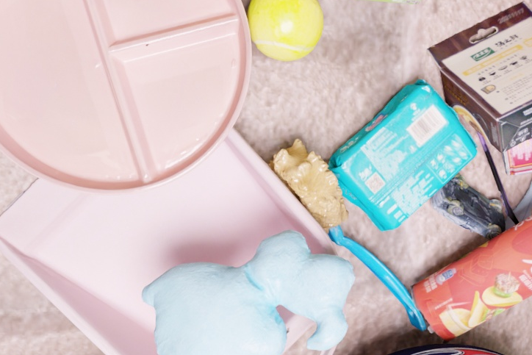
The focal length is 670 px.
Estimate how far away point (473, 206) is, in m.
0.667
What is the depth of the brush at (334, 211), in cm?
65.0
